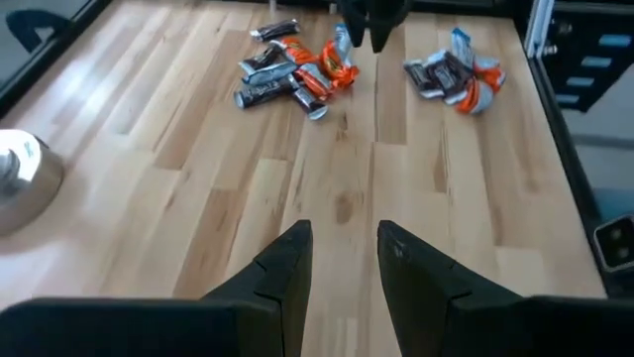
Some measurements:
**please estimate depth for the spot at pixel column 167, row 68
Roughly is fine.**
487 millimetres

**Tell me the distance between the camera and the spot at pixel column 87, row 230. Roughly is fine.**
342 millimetres

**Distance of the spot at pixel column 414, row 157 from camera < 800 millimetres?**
yep

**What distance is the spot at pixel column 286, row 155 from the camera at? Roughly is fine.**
393 millimetres

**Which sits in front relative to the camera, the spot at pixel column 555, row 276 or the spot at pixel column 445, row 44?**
the spot at pixel column 555, row 276

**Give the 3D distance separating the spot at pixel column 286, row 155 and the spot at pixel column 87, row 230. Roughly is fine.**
232 millimetres

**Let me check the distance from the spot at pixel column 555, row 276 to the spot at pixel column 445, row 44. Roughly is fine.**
373 millimetres

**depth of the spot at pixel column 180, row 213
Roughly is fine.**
351 millimetres

